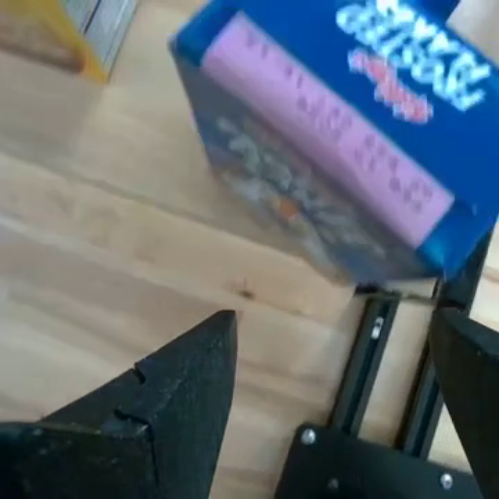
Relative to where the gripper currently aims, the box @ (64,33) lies 99 mm to the left and 73 mm up.
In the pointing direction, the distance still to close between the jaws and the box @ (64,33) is 91 mm.
